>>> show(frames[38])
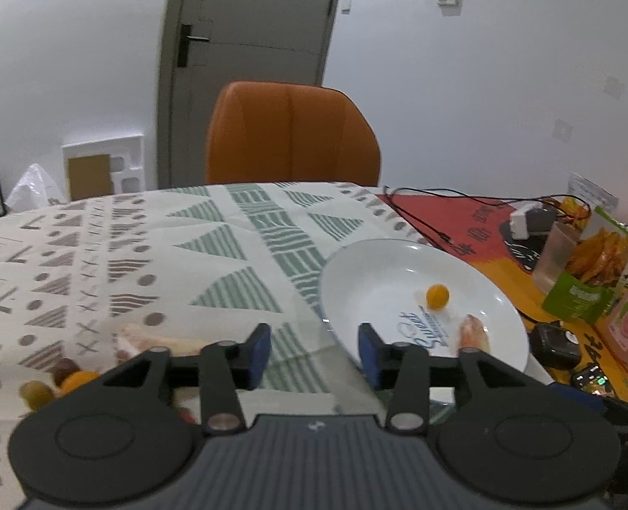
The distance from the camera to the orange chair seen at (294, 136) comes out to 72.5 centimetres.
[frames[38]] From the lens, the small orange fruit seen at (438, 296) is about 28.2 centimetres away.
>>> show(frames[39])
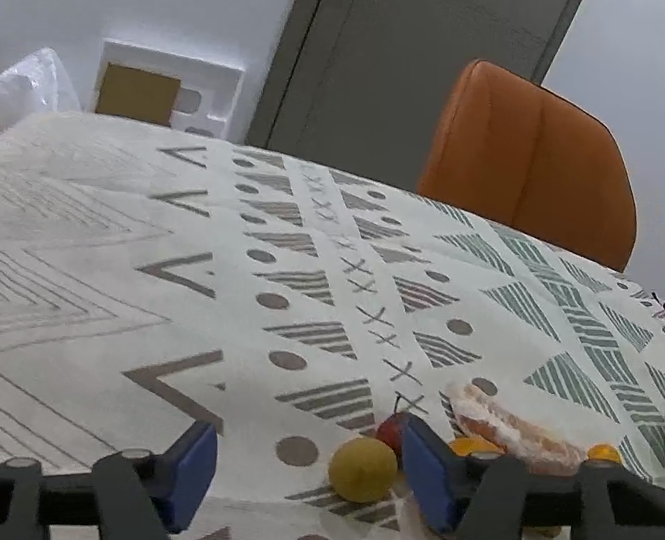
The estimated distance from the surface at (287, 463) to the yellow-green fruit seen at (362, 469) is 3.1 centimetres.
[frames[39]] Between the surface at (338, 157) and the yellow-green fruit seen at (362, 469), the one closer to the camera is the yellow-green fruit seen at (362, 469).
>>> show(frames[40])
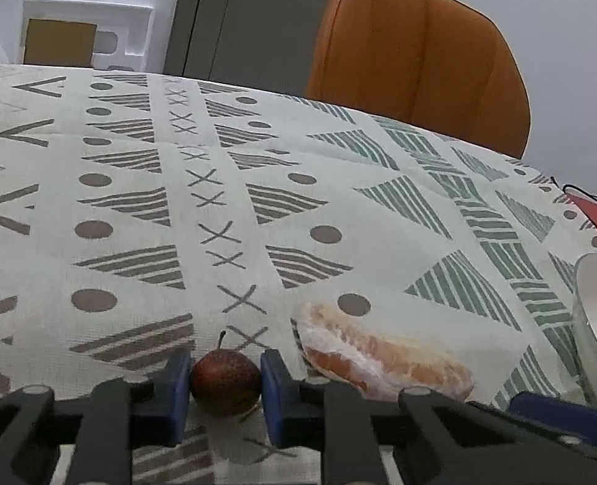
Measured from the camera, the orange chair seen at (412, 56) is 67.6 centimetres away.
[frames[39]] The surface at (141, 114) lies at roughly 144.4 centimetres from the camera.
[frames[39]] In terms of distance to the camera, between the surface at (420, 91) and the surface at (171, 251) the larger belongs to the surface at (420, 91).
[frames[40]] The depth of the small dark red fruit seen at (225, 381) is 12.4 centimetres.
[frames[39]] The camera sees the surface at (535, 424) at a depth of 24.8 centimetres.
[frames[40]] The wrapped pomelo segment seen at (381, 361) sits 17.5 centimetres from the camera.
